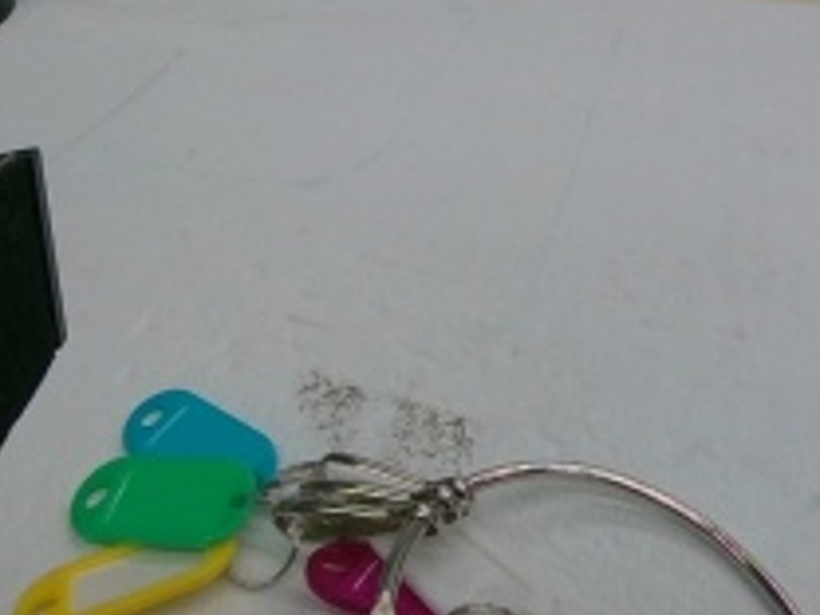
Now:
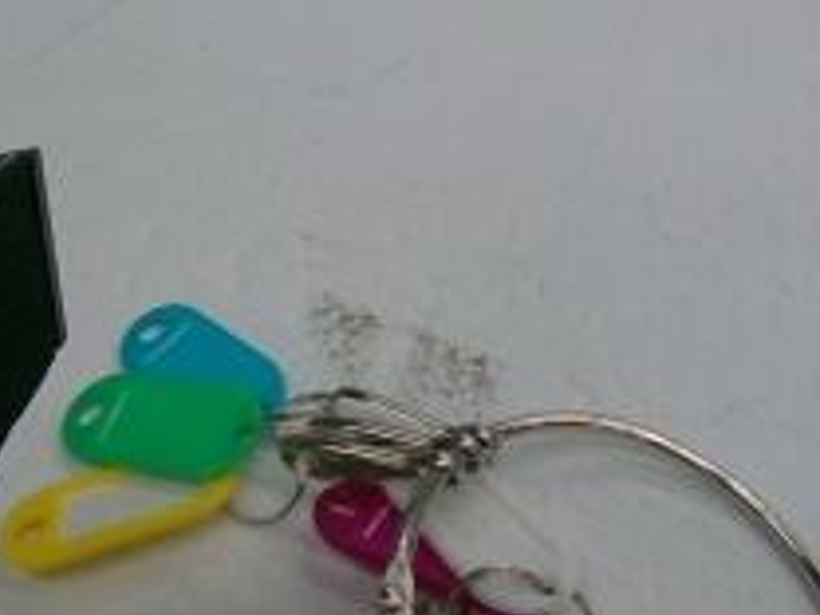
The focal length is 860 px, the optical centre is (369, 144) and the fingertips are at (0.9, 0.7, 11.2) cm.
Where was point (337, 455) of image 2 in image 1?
[326, 516]
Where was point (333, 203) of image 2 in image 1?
[317, 286]
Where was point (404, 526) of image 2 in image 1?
[387, 573]
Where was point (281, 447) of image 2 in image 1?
[275, 512]
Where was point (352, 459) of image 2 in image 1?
[341, 518]
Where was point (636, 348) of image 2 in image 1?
[602, 399]
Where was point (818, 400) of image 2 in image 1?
[774, 435]
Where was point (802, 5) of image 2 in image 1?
[748, 74]
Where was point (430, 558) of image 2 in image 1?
[413, 603]
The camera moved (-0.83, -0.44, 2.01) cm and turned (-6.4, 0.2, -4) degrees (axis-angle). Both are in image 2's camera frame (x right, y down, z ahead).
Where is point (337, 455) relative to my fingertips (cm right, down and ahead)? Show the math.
Same point in image 1: (326, 516)
Lens distortion: small
Without the rotation = (326, 516) rotated by (6.4, -0.2, 4) degrees = (303, 403)
Disparity in y = 403 - 455 = -52 px
Pixels from centre = 403 - 144 = 259 px
Depth = (focal length · move down - pixels from centre · move ahead) / disparity = (860 · (-0.44) - 259 · 2.01) / (-52) = (-378.4 - 520.59) / (-52) = -898.99 / (-52) = 17.3 cm
Right of the camera = (x - centre x) · depth / focal length = (337 - 369) · 17.3 / 860 = -0.6 cm
Down from the camera = (y - centre y) · depth / focal length = (455 - 144) · 17.3 / 860 = 6.3 cm
From the fingertips = (right, down, depth) - fingertips = (-0.6, 6.3, 17.3) - (0.9, 0.7, 11.2) = (-1.5, 5.6, 6.1) cm
Is that point where the fingertips would close? no
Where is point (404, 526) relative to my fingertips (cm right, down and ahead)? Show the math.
Same point in image 1: (387, 573)
Lens distortion: small
Without the rotation = (387, 573) rotated by (6.4, -0.2, 4) degrees = (358, 459)
Disparity in y = 459 - 526 = -67 px
Pixels from centre = 459 - 144 = 315 px
Depth = (focal length · move down - pixels from centre · move ahead) / disparity = (860 · (-0.44) - 315 · 2.01) / (-67) = (-378.4 - 633.15) / (-67) = -1011.55 / (-67) = 15.1 cm
Right of the camera = (x - centre x) · depth / focal length = (404 - 369) · 15.1 / 860 = 0.6 cm
Down from the camera = (y - centre y) · depth / focal length = (526 - 144) · 15.1 / 860 = 6.7 cm
From the fingertips = (right, down, depth) - fingertips = (0.6, 6.7, 15.1) - (0.9, 0.7, 11.2) = (-0.3, 6.0, 3.9) cm
Is that point where the fingertips would close? no
